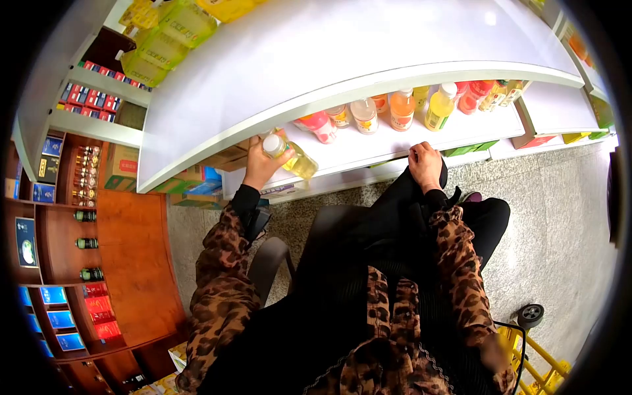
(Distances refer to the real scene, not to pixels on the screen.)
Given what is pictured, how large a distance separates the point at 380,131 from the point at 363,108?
0.14 metres

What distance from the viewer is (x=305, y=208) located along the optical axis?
108.7 cm

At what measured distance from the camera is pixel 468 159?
802 mm

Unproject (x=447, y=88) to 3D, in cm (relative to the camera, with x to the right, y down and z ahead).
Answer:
(28.1, -23.1, 32.2)

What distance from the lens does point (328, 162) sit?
1.844 ft

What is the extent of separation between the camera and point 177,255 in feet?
5.06

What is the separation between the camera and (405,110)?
428mm

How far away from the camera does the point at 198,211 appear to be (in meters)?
1.45

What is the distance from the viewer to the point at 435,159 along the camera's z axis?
16.61 inches

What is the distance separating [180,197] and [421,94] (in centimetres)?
111.0

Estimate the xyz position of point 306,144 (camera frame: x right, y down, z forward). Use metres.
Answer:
(-0.030, -0.156, 0.597)

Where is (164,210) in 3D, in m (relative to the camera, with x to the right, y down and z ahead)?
(-1.464, 0.135, 1.533)

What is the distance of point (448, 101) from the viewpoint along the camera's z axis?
0.36 meters

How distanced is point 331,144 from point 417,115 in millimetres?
282

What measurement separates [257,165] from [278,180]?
25.6cm

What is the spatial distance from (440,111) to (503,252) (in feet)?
3.13

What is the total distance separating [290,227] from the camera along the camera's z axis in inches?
43.61

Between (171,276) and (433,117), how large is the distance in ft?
7.50
